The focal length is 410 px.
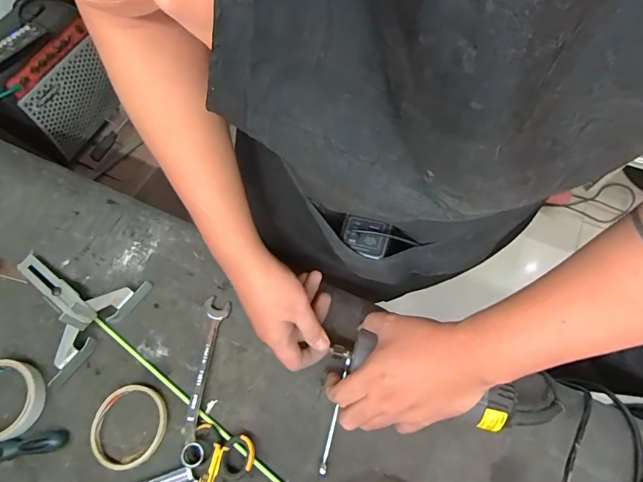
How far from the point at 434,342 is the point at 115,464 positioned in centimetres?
36.3

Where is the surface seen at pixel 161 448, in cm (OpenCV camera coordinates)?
(-18.1, 23.5, 45.5)

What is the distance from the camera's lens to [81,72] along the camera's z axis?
0.98 metres

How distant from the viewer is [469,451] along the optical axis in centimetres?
47.7

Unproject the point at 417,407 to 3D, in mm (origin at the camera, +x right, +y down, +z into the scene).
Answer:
(92, 162, 411)

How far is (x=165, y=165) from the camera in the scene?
1.258ft

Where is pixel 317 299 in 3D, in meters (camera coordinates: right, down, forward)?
(-0.006, 0.071, 0.503)

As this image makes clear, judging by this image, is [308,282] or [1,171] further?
[1,171]

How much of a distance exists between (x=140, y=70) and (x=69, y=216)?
0.35 metres

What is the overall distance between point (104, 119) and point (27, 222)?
624 mm

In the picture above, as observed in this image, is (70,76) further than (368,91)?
Yes

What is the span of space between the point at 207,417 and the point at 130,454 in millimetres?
96

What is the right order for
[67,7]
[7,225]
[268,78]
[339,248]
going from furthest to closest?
1. [67,7]
2. [7,225]
3. [339,248]
4. [268,78]

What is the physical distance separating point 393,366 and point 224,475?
8.54 inches

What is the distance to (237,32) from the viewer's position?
193 mm

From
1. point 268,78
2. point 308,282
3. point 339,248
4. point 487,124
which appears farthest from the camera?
point 308,282

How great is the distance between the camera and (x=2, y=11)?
3.001 ft

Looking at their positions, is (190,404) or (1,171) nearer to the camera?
(190,404)

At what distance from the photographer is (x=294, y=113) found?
0.758 ft

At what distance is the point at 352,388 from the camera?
42.6 centimetres

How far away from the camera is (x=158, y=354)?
497 mm

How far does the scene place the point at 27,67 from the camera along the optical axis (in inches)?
34.11

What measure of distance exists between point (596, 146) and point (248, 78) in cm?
17.1
